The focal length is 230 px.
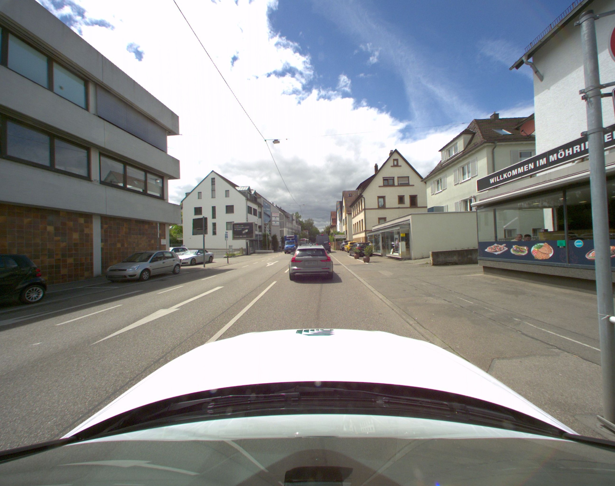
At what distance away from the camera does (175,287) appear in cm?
905

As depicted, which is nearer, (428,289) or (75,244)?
(428,289)

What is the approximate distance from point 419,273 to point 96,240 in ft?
54.9

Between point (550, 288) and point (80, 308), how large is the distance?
41.9 feet

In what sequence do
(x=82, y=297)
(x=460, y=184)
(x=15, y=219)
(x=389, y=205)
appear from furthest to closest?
1. (x=389, y=205)
2. (x=460, y=184)
3. (x=15, y=219)
4. (x=82, y=297)

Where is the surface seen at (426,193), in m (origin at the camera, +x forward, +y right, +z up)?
(30.65, 15.21, 6.33)

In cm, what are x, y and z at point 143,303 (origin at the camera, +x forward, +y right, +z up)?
(643, -472, -171)

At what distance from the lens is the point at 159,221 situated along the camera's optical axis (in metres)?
16.3

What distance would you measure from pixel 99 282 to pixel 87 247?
243 centimetres

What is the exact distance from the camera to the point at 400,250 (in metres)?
16.0

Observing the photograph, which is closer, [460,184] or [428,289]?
[428,289]

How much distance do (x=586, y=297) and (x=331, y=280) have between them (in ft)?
22.9

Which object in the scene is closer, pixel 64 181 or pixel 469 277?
pixel 469 277

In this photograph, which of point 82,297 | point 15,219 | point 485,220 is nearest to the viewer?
point 82,297

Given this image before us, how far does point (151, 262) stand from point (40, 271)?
449 centimetres

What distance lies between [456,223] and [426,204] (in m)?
16.6

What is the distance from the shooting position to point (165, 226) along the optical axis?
1775 cm

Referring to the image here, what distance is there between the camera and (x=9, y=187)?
8.90 metres

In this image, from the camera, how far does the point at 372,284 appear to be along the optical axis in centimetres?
808

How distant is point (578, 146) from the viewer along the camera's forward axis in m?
1.86

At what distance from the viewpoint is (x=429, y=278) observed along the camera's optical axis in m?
8.72

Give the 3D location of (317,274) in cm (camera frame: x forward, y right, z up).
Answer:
(930, 22, -133)

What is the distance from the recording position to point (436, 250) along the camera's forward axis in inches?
498
